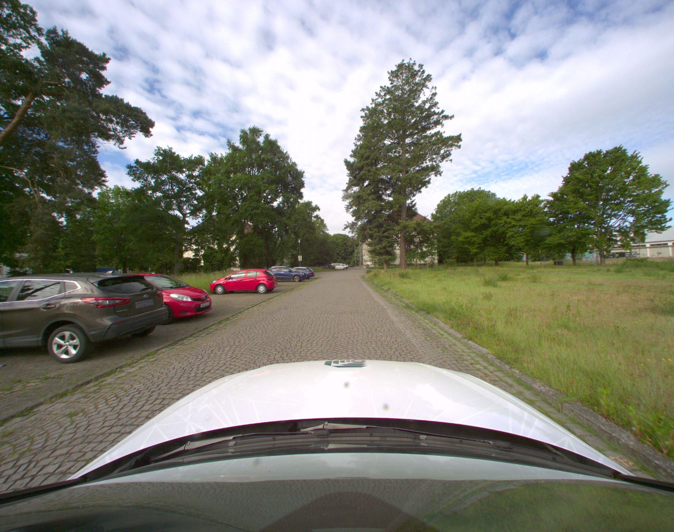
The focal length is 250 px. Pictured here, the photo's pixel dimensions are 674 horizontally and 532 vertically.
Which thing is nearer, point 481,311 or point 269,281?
point 481,311

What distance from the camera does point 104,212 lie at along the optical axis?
4233 cm

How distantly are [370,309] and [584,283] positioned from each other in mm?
11539

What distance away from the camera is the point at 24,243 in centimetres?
2167

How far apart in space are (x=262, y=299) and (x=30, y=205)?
22.1 m

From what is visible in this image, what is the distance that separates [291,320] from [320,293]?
21.4 ft

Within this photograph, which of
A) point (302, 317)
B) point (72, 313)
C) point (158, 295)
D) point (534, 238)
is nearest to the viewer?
point (72, 313)

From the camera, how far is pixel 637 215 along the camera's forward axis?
70.4ft

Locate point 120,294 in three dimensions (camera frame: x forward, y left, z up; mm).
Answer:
(4900, 4307, -583)

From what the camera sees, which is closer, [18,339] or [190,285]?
[18,339]

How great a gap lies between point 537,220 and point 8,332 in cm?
3932

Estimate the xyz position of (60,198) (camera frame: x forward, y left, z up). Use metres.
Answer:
(20.87, 23.31, 5.38)

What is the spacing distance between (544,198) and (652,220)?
1304 centimetres

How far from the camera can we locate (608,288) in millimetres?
10176

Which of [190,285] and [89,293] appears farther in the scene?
[190,285]

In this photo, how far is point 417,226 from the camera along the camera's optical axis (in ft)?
104

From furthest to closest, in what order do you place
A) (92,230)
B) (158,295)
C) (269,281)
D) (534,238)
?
(92,230) → (534,238) → (269,281) → (158,295)

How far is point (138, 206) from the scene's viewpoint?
3095 centimetres

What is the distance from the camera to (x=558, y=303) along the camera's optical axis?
7677 mm

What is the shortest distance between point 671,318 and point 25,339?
42.3ft

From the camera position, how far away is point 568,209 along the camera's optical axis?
24.7 meters

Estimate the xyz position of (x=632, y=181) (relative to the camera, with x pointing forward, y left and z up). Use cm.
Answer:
(2205, -2544, 713)

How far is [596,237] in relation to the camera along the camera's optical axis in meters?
23.5
